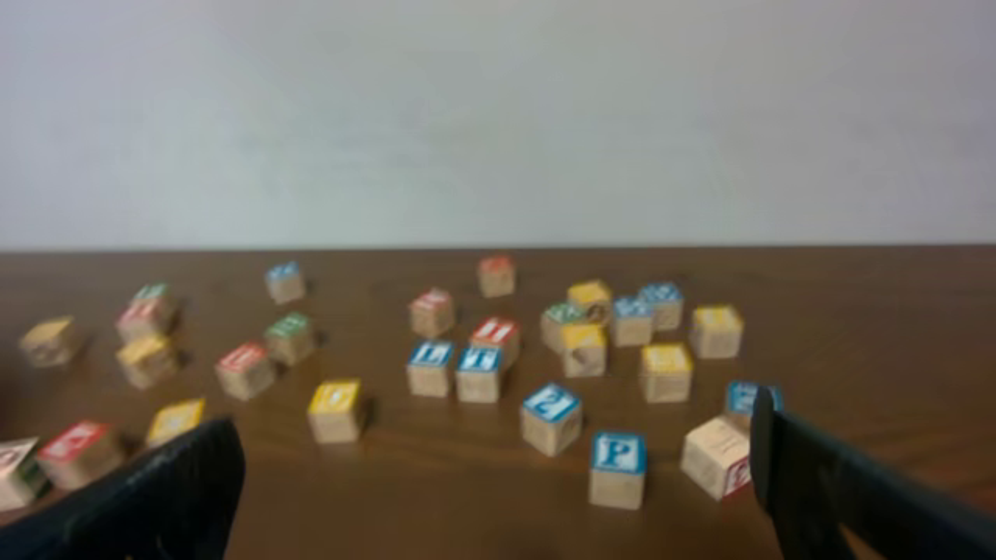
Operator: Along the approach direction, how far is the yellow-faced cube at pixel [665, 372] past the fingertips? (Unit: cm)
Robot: 22.9 centimetres.
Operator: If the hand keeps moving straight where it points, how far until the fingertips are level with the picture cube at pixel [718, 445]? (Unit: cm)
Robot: 15.6 centimetres.
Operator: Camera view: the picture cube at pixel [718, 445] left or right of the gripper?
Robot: Right.
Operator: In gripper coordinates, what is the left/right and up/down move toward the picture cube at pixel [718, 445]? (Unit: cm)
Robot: Right by 13.1 centimetres / down by 14.1 centimetres.
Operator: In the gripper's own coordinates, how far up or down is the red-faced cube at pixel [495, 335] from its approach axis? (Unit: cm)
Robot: Down by 14.5 centimetres.
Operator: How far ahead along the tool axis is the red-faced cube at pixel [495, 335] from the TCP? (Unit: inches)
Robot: 11.3 inches.
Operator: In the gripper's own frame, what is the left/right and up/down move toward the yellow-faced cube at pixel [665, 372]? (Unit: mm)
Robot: Right by 121 millimetres / down by 140 millimetres.
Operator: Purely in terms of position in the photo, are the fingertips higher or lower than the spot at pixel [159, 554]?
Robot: Higher.
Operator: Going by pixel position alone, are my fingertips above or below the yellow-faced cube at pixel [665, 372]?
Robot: Below.
